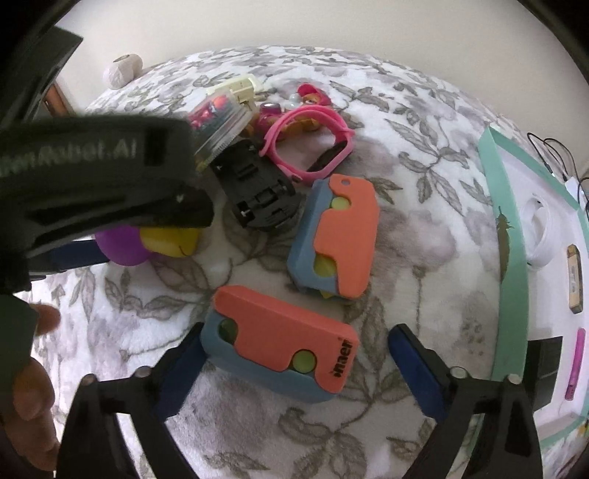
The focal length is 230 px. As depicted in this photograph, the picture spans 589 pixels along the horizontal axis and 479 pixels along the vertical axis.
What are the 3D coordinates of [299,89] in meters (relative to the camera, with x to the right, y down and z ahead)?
(0.001, -0.142, 0.150)

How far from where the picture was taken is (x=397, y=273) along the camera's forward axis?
0.123 m

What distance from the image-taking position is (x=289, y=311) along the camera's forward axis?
3.90 inches

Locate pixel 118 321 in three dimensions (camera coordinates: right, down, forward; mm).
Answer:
(-123, 43, 115)

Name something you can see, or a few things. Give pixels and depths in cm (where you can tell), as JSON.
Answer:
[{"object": "orange-and-blue case", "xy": [283, 338], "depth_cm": 9.4}, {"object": "teal-rimmed tray", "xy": [508, 258]}, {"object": "pink band", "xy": [309, 143]}]

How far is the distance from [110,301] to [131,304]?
24 mm

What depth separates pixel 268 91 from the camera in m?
0.202

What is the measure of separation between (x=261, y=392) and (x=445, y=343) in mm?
107

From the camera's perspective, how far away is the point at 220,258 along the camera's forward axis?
130mm

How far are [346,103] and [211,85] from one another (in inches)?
7.39

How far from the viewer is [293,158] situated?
15.6 cm

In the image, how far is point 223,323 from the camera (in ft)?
0.323

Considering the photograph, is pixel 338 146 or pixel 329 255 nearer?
pixel 329 255

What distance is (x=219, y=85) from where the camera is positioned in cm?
16.6

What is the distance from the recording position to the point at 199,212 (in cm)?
9.5

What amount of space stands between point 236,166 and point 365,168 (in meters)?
0.092

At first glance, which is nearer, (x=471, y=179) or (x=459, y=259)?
(x=459, y=259)
